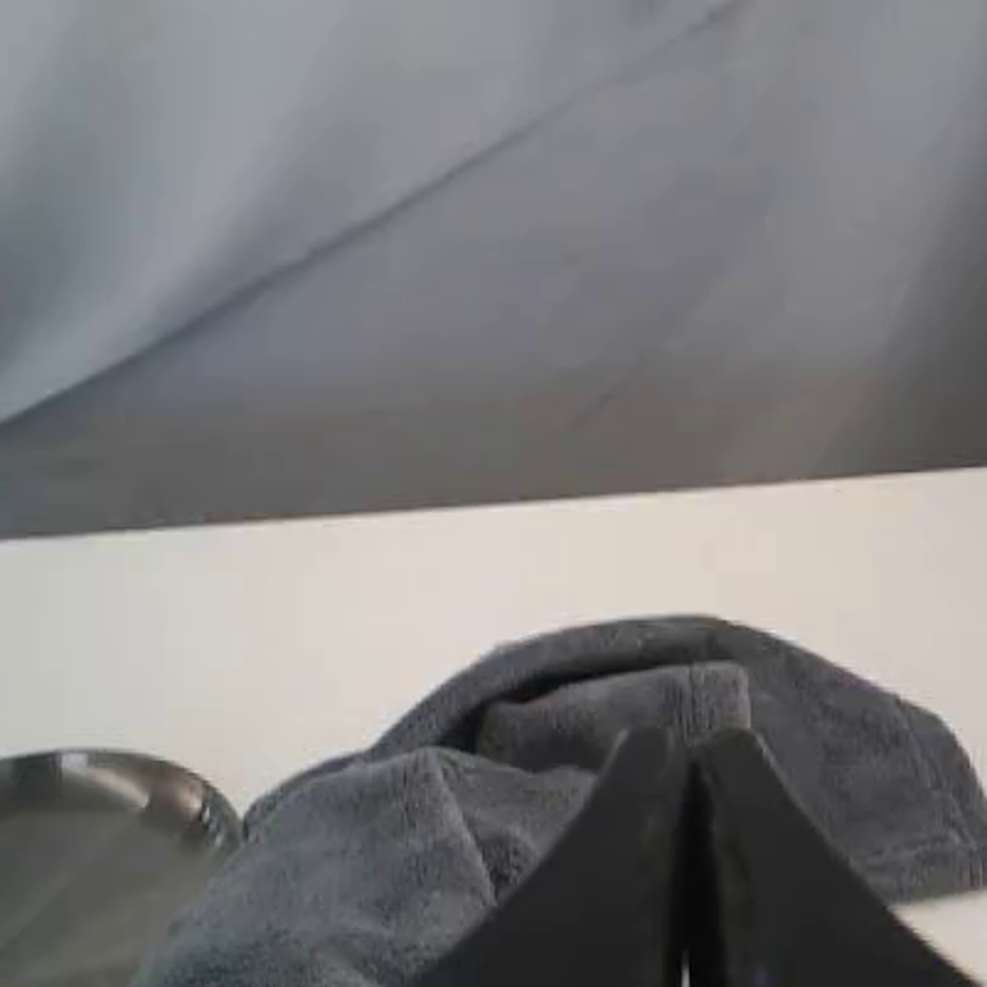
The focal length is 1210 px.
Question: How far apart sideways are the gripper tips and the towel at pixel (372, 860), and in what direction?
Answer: 9.7 centimetres left.

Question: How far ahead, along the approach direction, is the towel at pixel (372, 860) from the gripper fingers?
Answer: 23.4 centimetres.

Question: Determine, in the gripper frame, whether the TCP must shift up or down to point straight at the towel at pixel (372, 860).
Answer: Down.

